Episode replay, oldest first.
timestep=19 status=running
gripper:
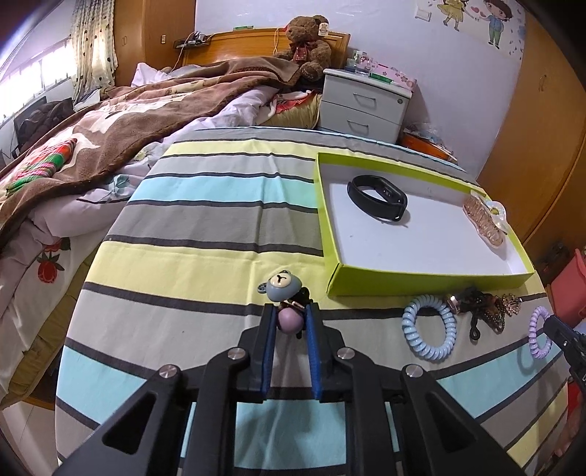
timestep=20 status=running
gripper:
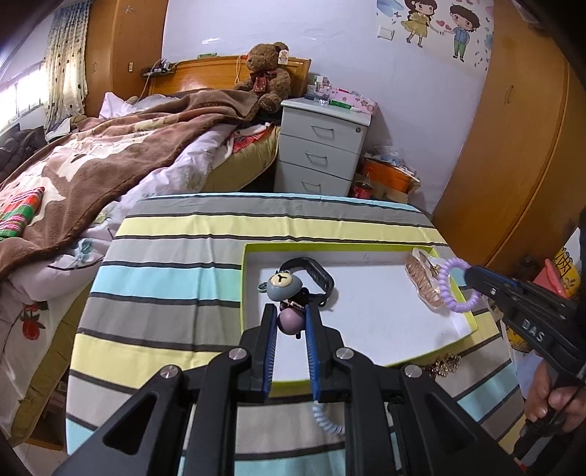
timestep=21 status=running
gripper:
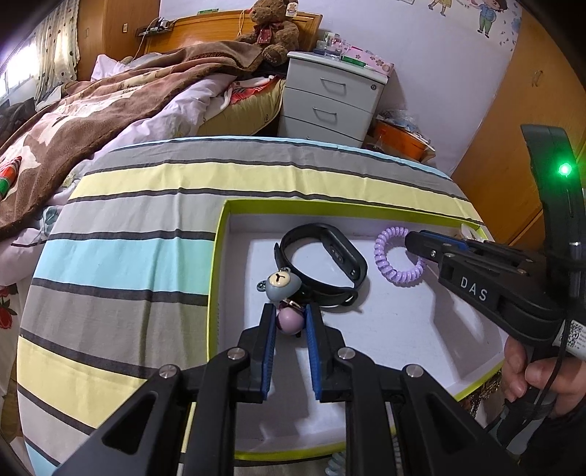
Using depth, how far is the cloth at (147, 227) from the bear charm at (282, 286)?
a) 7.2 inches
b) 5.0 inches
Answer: b)
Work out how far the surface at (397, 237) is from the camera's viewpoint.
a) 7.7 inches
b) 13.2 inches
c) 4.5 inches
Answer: a)
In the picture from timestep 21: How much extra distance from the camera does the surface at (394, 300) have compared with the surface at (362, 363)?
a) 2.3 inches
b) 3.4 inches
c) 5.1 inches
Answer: b)
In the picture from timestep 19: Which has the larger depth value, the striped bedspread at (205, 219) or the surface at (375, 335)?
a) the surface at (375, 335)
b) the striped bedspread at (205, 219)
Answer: b)
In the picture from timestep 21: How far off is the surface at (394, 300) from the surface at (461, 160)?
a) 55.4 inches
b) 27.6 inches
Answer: a)
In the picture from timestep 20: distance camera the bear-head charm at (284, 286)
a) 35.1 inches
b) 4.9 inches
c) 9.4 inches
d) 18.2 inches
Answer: b)
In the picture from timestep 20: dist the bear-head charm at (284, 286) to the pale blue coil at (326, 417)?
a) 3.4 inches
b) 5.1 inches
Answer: b)
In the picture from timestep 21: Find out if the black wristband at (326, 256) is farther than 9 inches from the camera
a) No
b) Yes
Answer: a)
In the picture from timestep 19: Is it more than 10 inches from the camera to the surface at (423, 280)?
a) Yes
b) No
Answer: b)
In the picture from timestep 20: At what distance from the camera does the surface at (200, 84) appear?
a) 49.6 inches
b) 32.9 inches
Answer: a)
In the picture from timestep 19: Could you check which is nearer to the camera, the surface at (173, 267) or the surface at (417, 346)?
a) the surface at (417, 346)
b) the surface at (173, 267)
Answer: a)
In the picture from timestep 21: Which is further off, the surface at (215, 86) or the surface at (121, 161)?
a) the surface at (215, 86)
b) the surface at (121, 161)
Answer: a)
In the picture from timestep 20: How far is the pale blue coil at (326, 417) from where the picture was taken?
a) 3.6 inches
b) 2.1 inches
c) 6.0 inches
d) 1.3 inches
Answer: c)
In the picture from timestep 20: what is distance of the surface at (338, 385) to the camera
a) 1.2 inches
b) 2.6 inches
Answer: b)
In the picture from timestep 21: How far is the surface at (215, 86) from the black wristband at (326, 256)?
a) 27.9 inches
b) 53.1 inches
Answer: a)
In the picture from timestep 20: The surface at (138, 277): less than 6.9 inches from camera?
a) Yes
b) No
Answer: b)
